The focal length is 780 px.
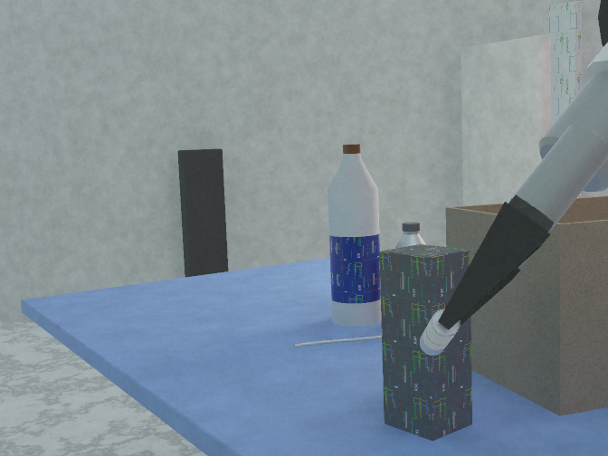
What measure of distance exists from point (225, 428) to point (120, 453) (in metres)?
1.792

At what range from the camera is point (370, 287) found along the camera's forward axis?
1331mm

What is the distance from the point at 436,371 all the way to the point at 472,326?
0.248 meters

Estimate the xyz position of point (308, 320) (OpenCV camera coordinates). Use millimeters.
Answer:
(9, 166, 1388)

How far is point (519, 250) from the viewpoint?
37.0cm

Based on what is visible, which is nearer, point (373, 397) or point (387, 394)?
point (387, 394)

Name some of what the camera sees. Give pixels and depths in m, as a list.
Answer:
- battery [437, 335]: 0.384 m
- bottle [354, 242]: 1.316 m
- box [412, 374]: 0.835 m

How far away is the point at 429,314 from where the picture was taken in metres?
0.807

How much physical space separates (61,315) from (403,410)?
2.899ft

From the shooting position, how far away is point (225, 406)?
958 mm

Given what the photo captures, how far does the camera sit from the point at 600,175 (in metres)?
0.410

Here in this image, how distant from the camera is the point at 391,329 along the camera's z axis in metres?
0.853

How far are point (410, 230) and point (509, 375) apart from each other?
397 mm

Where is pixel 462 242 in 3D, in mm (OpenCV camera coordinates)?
(218, 19, 1059)

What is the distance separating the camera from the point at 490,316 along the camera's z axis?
1.004m

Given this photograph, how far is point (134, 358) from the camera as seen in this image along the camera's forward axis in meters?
1.190
